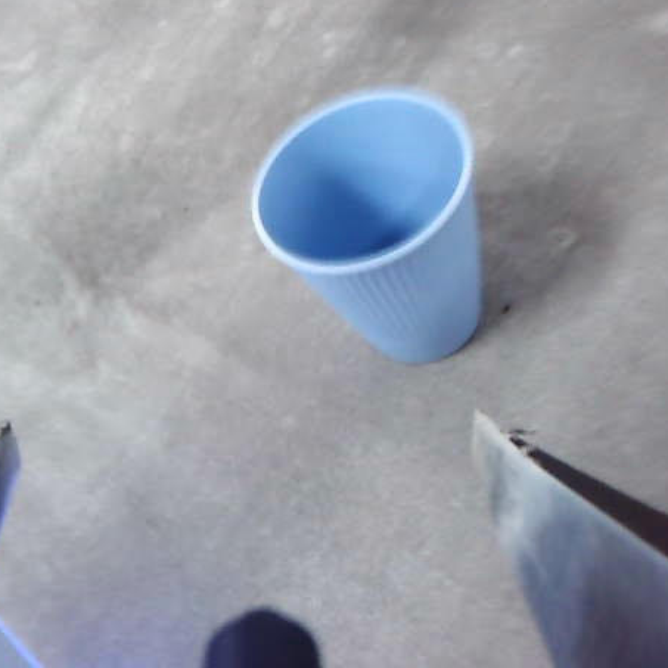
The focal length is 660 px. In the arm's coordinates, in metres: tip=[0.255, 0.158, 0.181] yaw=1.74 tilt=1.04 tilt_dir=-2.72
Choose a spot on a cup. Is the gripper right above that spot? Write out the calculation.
Cup: at (381, 218)
Where the gripper would land: (413, 612)
Gap right in the image ≈ 0.017 m, ignoring height (the point only appears left of the landing spot because of the viewpoint)
Gap up in the image ≈ 0.164 m
Image right, in the arm's axes = (cos(yaw), sin(yaw)) = (cos(1.74), sin(1.74)) = (-0.168, 0.986)
Image up, in the arm's axes = (-sin(yaw), cos(yaw)) = (-0.986, -0.168)
Move = gap right · image right + gap up · image up = 0.017 · (-0.168, 0.986) + 0.164 · (-0.986, -0.168) = (-0.165, -0.011) m
Target = tip + move = (0.255, 0.158) + (-0.165, -0.011) = (0.090, 0.147) m
Length of the move = √((-0.165)² + (-0.011)²) = 0.165 m
Lined up (within 0.02 m)? 0.165 ≥ 0.02, so no
